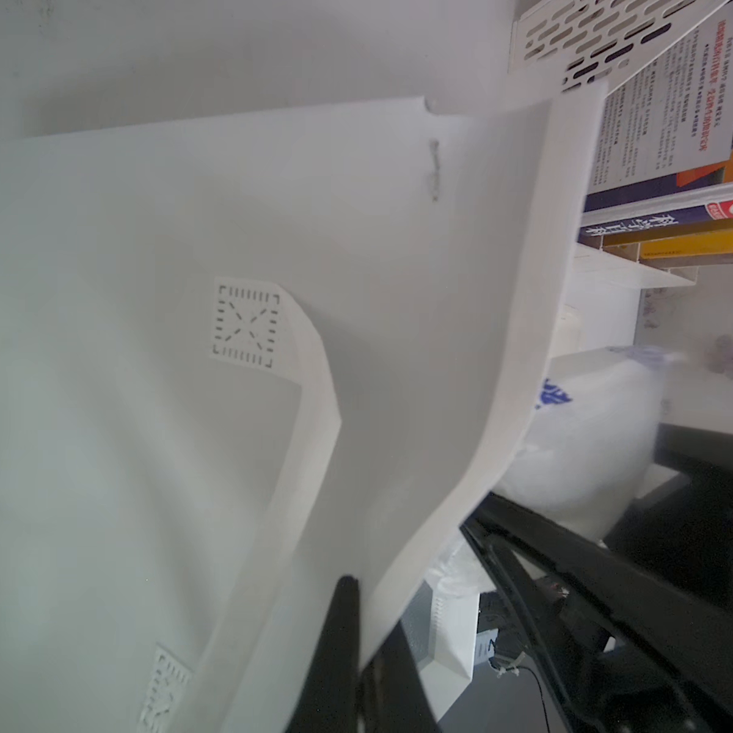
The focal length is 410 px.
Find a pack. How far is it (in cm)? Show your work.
Position in the image: (590, 444)
Edge pixels: (552, 521), (632, 346)
Apparent span = √((632 − 552)² + (521 − 346)²) = 192 px
True span ≈ 5.5 cm
Depth = focal length × true span / apparent span = 410 × 5.5 / 192 = 11.7 cm
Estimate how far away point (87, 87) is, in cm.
30.0
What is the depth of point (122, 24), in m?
0.308
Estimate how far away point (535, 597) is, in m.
0.130
